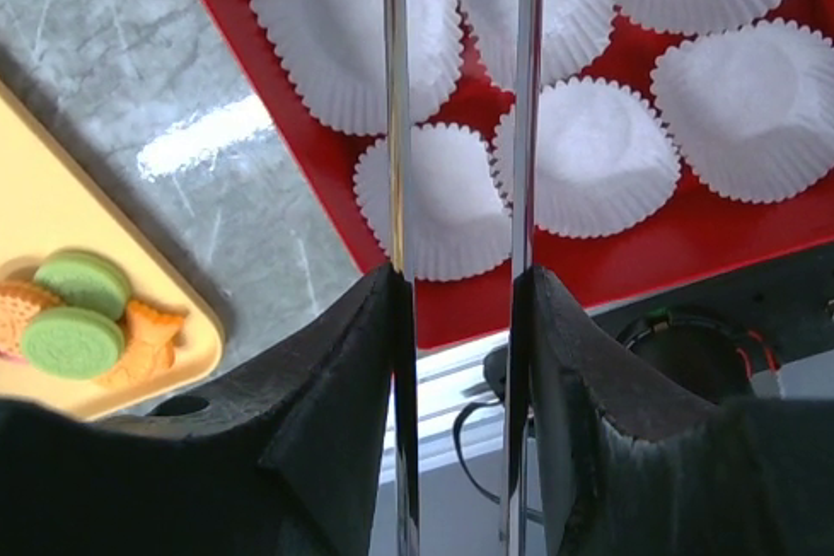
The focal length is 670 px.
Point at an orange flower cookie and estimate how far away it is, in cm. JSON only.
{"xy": [149, 357], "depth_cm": 34.6}
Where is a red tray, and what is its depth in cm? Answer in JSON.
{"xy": [705, 234], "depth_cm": 28.4}
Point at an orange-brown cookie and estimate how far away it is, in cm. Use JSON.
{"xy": [7, 306], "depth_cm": 32.2}
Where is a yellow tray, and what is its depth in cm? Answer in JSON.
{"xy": [16, 203], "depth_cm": 31.3}
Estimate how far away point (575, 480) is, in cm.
7.4
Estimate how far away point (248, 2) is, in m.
0.232
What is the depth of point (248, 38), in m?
0.227
